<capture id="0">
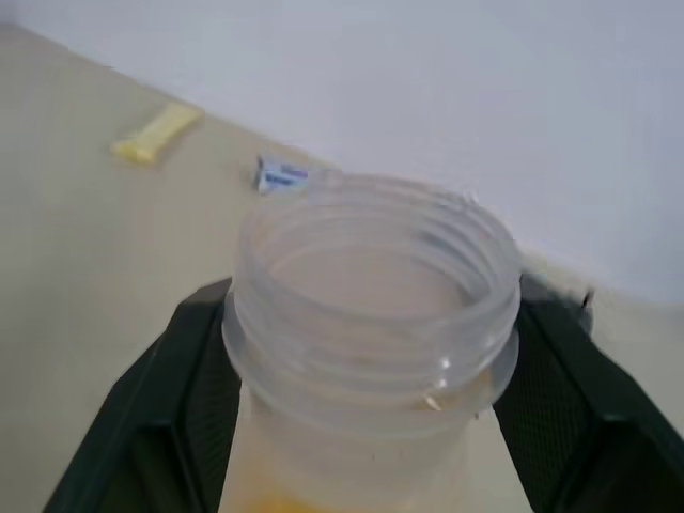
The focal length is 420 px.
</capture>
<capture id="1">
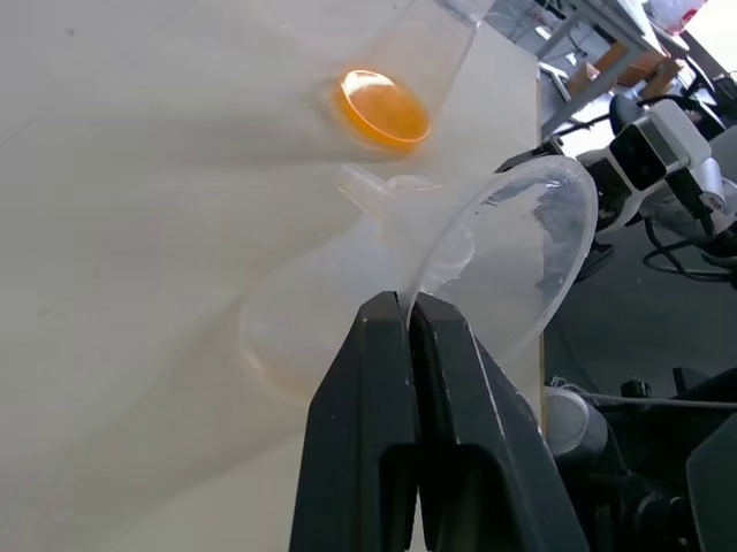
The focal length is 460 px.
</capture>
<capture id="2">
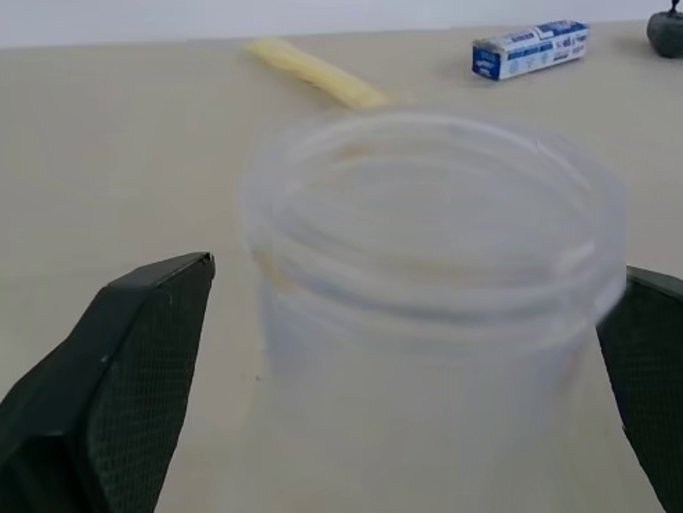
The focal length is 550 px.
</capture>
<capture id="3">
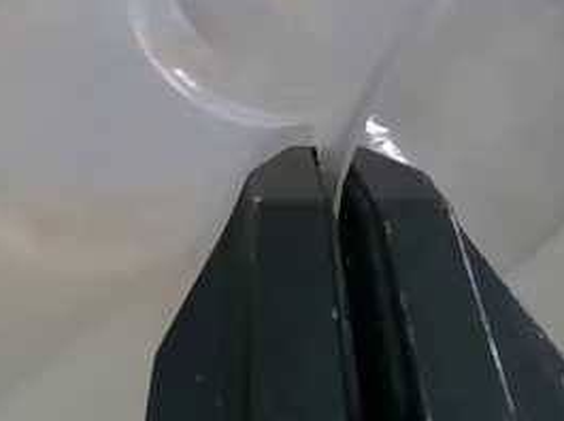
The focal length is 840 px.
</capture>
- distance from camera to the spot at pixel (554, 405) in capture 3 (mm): 64
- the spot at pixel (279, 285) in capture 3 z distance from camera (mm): 68
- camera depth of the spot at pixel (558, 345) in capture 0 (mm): 67
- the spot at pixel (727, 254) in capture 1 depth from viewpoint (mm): 405
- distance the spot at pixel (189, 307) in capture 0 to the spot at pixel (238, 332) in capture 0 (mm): 11
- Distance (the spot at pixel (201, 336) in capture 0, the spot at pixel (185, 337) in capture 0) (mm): 3
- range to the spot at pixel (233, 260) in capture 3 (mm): 73
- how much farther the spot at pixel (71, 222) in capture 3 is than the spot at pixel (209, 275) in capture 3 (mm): 164
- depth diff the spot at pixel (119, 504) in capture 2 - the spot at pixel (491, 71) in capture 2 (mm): -435
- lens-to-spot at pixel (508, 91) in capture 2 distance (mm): 481
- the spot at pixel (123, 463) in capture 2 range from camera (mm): 65
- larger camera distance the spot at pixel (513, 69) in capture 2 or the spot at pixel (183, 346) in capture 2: spot at pixel (513, 69) in capture 2
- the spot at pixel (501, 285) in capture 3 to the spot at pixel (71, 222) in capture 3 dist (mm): 182
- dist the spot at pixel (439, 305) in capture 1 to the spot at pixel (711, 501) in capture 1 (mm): 373
